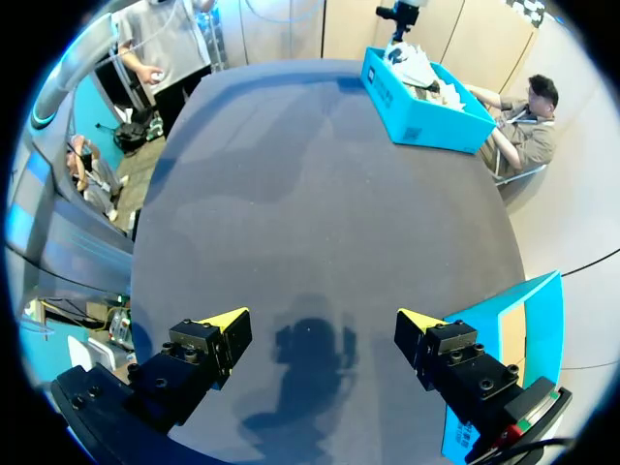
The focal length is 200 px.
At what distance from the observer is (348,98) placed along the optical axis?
0.51 meters

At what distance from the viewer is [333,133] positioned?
1.462 feet

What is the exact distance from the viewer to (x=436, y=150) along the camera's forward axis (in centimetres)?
45.5

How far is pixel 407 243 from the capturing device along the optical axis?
0.36 meters

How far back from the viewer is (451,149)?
1.524 ft

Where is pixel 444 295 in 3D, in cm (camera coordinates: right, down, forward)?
(22.8, 11.0, 32.8)

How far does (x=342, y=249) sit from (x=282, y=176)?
0.19 meters

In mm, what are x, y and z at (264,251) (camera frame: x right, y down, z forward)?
(-101, 23, 341)

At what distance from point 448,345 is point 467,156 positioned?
623 millimetres

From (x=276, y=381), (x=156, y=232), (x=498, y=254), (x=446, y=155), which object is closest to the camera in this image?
(x=276, y=381)

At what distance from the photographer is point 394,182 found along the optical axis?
40.5cm

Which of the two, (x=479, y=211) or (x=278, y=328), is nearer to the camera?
(x=278, y=328)

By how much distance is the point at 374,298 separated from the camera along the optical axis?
323 mm

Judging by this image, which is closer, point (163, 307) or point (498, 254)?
point (163, 307)

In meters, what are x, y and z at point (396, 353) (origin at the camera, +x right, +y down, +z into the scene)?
(0.124, 0.195, 0.292)

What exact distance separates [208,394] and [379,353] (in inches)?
12.48

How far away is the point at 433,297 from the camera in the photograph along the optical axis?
0.33 meters

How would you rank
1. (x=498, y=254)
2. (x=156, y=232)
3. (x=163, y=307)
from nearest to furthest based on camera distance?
1. (x=163, y=307)
2. (x=156, y=232)
3. (x=498, y=254)

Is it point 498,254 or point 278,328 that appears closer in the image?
point 278,328

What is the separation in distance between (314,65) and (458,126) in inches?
23.53

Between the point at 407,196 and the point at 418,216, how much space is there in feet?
0.16

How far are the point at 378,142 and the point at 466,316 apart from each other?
1.422 feet

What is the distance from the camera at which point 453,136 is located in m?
0.41
